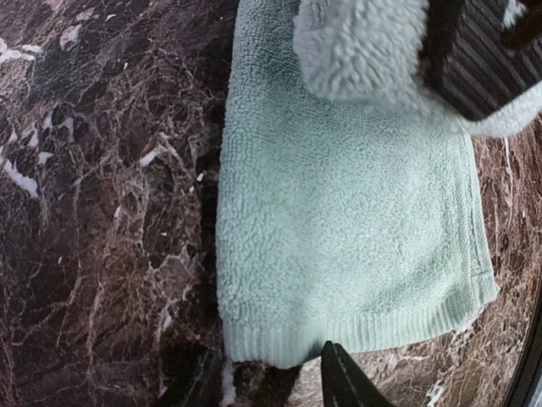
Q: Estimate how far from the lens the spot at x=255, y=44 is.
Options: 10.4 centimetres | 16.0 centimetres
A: 10.4 centimetres
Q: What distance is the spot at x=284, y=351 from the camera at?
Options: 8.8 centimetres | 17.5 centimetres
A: 8.8 centimetres
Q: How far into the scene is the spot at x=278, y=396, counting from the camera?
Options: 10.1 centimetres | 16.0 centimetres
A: 10.1 centimetres
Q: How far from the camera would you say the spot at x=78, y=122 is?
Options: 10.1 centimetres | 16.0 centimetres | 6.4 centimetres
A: 10.1 centimetres
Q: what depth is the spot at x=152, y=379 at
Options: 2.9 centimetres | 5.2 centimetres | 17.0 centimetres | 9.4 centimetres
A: 9.4 centimetres
